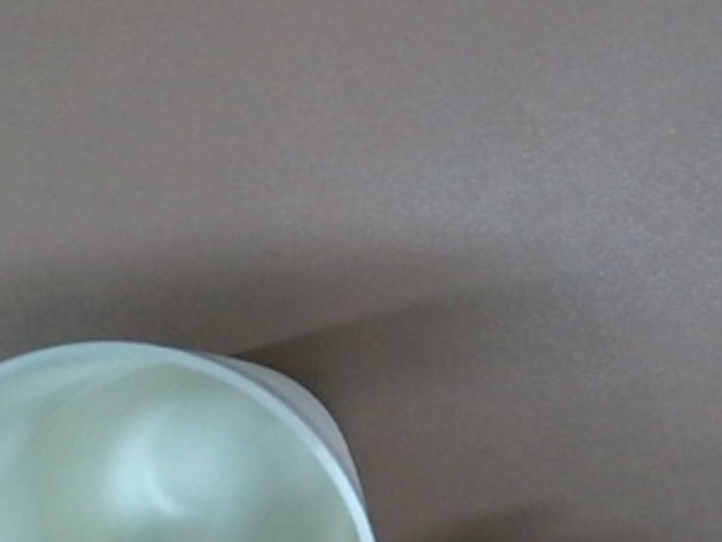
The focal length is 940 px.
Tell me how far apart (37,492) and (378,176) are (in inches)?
3.71

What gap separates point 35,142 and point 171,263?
0.134 ft

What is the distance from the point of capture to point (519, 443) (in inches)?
8.20

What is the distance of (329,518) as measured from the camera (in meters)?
0.21

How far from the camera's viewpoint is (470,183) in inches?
8.26

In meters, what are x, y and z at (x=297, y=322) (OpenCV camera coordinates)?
(-0.014, 0.011, 0.212)

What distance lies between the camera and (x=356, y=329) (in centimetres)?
21.1

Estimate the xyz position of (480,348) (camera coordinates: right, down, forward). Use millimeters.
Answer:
(27, 17, 209)

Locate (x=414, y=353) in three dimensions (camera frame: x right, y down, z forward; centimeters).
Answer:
(1.2, 1.8, 21.0)

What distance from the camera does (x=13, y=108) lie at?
0.22m

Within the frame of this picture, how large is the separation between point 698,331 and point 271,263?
97mm

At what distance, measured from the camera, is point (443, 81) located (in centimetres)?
21.0

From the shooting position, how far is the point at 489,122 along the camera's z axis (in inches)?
8.25

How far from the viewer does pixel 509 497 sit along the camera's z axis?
0.683 feet

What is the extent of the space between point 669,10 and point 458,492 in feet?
0.39

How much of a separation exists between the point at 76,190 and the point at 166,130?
0.079 feet

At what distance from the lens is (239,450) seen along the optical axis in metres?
0.21

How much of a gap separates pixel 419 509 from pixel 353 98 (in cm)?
9.3
